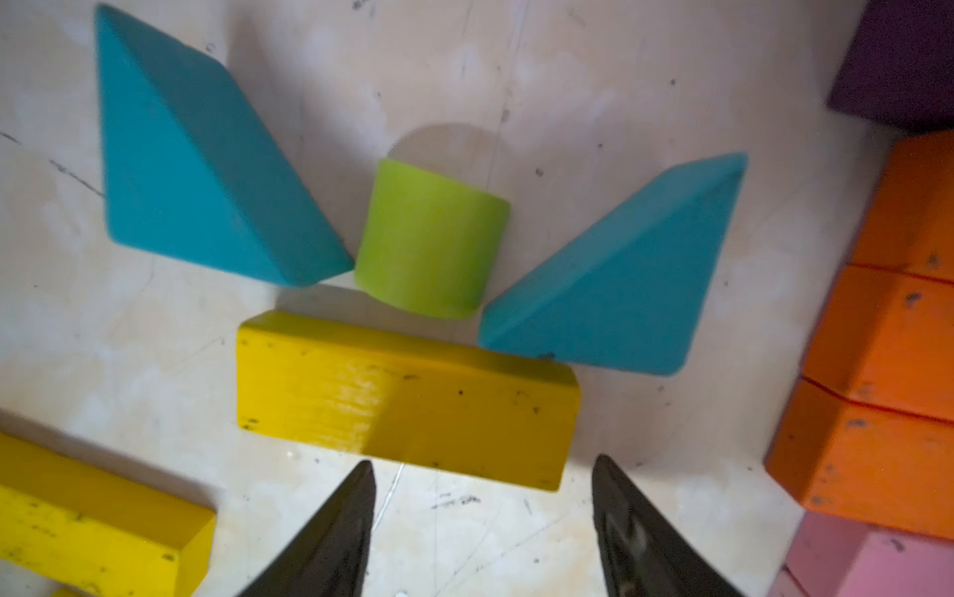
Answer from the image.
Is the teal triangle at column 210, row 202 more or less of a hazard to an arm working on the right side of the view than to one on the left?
less
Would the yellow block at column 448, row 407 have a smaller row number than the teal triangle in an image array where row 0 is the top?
no
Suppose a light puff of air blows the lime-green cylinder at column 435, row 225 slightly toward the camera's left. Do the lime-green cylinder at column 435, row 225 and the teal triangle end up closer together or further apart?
closer together
